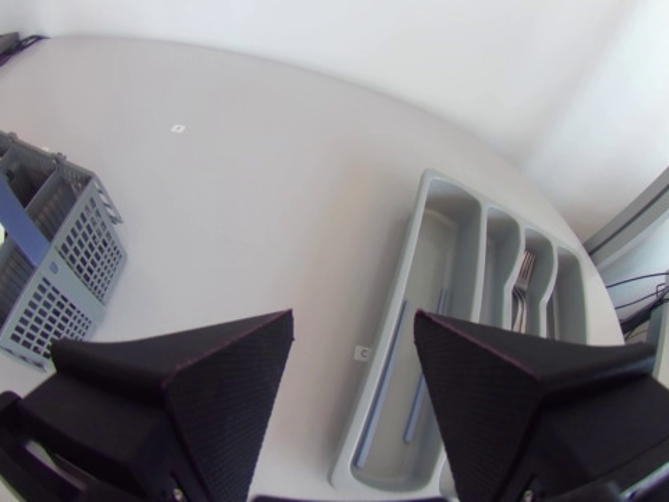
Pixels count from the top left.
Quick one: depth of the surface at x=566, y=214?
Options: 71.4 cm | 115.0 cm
71.4 cm
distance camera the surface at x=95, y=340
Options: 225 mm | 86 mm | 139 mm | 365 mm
225 mm
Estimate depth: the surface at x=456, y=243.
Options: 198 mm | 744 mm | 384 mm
384 mm
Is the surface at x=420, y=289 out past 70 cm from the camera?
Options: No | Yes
No
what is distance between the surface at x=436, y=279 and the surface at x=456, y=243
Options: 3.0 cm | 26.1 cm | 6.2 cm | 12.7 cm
6.2 cm
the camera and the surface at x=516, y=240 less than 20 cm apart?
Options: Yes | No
No
